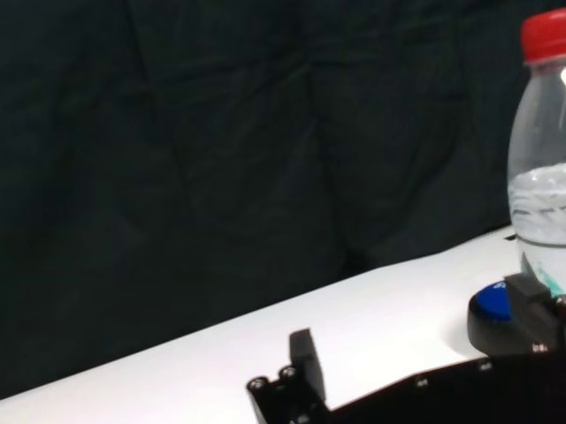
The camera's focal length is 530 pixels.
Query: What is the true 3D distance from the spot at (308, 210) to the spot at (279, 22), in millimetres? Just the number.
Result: 202
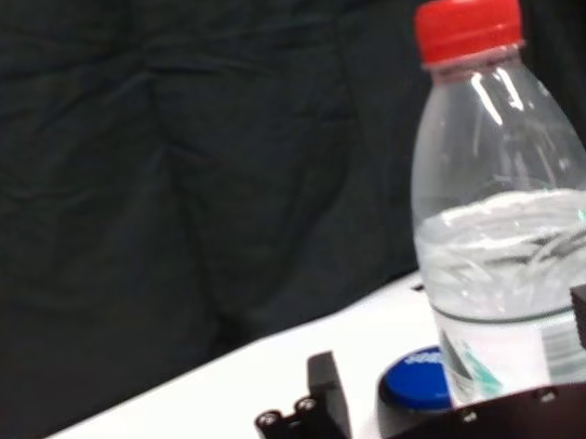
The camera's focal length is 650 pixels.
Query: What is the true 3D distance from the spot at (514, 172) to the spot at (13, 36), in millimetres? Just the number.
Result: 379
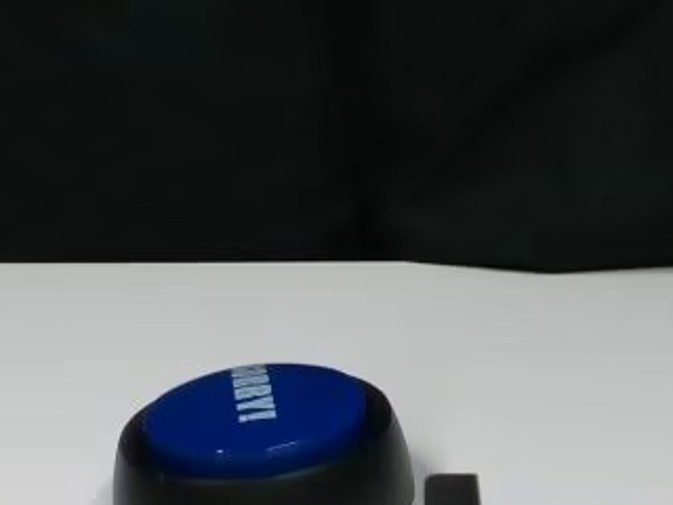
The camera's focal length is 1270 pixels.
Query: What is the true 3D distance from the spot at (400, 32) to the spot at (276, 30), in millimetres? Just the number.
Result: 60
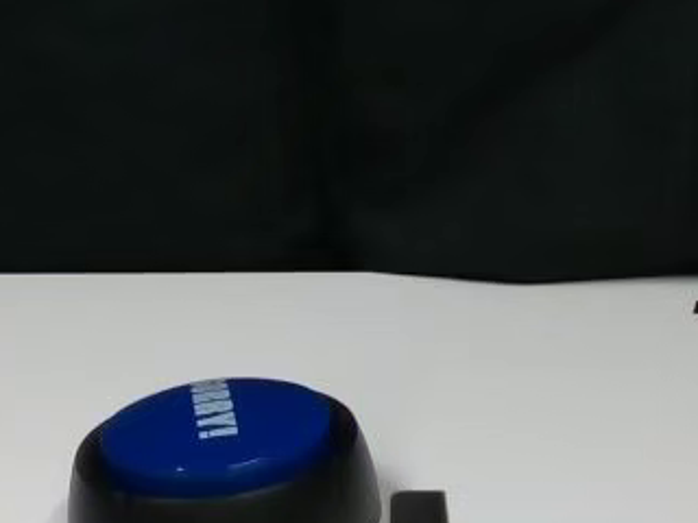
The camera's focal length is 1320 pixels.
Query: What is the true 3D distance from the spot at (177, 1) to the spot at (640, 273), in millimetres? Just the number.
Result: 230
